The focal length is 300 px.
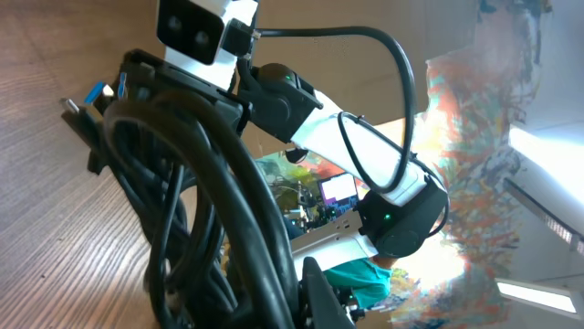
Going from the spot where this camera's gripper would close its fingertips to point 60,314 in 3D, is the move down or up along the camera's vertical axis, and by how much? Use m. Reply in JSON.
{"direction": "down", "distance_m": 0.127}

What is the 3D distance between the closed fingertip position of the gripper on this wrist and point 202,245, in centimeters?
4.0

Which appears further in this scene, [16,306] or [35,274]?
[35,274]

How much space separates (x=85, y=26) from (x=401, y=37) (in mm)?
763

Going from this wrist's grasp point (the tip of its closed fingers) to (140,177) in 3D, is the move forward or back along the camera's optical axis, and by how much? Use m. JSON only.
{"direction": "forward", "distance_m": 0.029}

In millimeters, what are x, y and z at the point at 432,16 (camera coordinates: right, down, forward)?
(398, -424, 837)

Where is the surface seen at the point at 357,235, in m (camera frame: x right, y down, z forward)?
(0.091, 0.099, 0.418)

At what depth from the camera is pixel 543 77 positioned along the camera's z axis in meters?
2.633

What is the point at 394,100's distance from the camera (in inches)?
36.15

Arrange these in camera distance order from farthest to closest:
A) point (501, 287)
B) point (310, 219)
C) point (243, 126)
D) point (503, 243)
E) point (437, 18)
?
point (503, 243)
point (501, 287)
point (310, 219)
point (437, 18)
point (243, 126)

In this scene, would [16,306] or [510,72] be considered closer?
[16,306]

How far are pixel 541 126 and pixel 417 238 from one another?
3.318 metres

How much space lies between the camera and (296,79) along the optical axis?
32.6cm

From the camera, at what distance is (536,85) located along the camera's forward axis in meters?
2.679

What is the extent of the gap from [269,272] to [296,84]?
26.5cm

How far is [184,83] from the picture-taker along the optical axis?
214mm

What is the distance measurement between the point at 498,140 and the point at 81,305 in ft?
11.616

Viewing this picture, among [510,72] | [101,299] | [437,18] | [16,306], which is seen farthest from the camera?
[510,72]

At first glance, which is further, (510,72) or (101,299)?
(510,72)

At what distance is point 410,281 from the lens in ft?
12.165

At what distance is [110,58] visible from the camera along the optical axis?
1.650ft

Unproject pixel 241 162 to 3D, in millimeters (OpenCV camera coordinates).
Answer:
(-15, -1, 87)

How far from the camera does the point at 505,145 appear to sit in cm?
298.1

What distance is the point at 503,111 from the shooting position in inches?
112.11

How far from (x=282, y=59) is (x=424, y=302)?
4.058 m

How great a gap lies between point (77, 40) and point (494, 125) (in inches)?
134.34

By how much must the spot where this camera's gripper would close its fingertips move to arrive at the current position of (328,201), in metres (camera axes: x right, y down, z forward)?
(0.306, 0.277, 2.464)
